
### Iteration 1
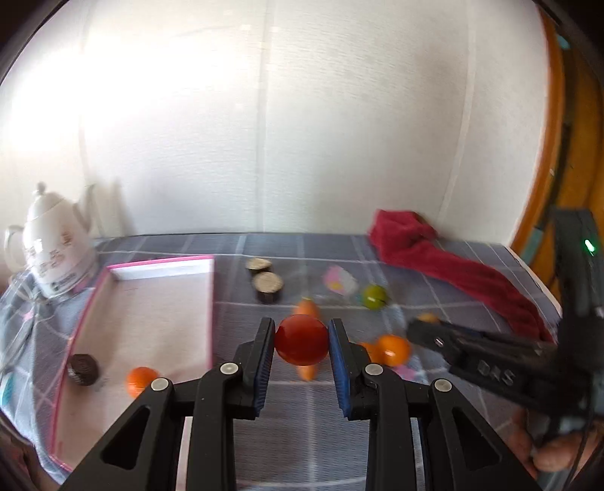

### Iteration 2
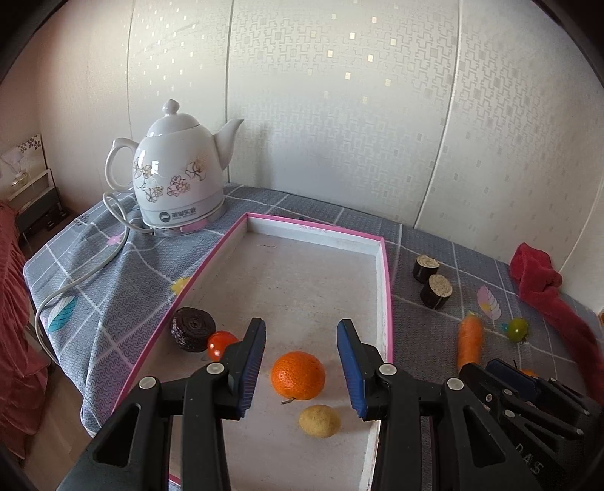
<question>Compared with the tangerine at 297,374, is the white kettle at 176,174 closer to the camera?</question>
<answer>no</answer>
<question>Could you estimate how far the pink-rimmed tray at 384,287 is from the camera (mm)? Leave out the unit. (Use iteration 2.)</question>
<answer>220</answer>

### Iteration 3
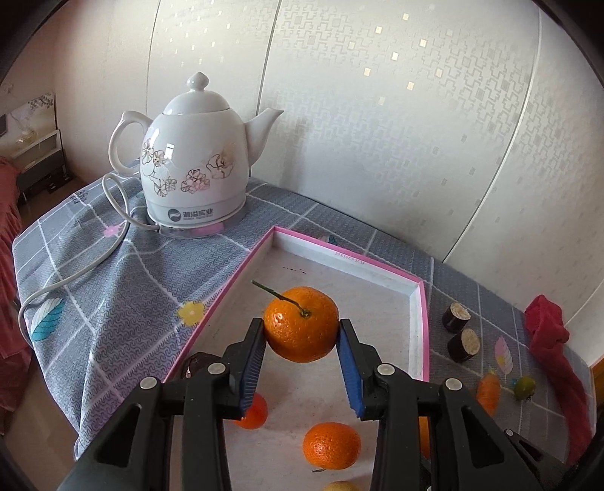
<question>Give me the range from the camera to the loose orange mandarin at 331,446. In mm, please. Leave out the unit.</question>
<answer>108</answer>
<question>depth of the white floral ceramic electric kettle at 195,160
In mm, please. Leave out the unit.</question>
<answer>209</answer>
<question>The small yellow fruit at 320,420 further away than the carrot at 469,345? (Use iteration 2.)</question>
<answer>no</answer>

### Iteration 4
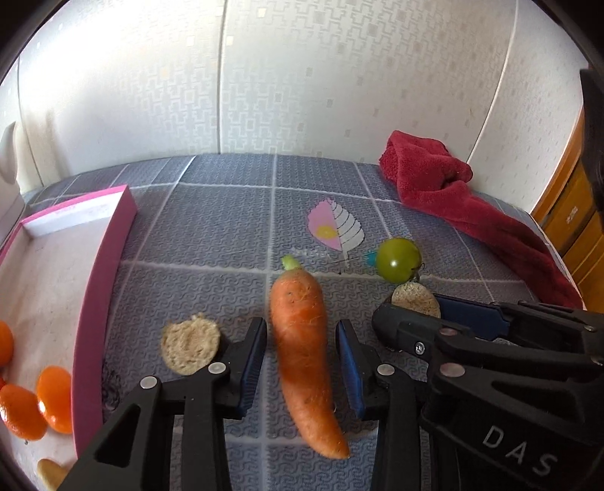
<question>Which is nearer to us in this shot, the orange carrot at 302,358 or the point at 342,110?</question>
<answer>orange carrot at 302,358</answer>
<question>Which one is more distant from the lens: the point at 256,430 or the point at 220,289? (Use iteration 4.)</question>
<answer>point at 220,289</answer>
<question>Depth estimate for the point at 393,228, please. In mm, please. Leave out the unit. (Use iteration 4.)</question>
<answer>205</answer>
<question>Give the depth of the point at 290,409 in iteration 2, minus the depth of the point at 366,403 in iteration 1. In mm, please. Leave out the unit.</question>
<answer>88</answer>
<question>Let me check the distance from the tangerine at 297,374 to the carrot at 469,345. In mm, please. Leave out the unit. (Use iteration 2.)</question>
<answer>172</answer>
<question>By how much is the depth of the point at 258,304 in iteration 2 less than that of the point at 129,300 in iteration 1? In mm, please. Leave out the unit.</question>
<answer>36</answer>
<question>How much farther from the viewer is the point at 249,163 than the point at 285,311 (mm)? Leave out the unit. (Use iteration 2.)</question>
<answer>203</answer>
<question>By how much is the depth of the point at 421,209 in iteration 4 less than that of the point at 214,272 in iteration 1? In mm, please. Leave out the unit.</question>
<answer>107</answer>
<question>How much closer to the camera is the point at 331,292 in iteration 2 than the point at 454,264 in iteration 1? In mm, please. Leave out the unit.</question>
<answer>77</answer>
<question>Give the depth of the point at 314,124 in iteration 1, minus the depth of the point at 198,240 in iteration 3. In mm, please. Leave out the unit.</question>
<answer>61</answer>
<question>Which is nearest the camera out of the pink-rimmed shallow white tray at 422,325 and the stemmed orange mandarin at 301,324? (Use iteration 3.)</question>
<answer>stemmed orange mandarin</answer>
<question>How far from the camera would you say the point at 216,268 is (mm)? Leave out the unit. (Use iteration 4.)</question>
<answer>150</answer>
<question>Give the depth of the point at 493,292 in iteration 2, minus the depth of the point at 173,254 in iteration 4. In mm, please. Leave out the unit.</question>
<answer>110</answer>
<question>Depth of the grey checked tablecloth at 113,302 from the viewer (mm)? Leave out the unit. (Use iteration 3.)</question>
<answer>152</answer>
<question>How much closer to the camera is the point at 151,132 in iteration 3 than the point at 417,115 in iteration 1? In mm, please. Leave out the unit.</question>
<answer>124</answer>
